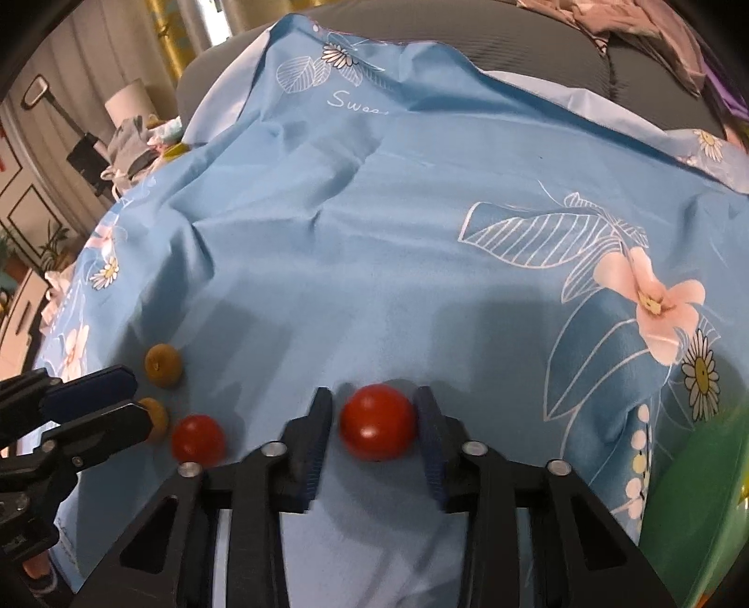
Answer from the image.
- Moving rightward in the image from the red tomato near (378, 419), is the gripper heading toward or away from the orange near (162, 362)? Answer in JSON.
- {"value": "away from"}
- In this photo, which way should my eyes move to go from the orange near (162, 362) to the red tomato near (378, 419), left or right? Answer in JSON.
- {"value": "right"}
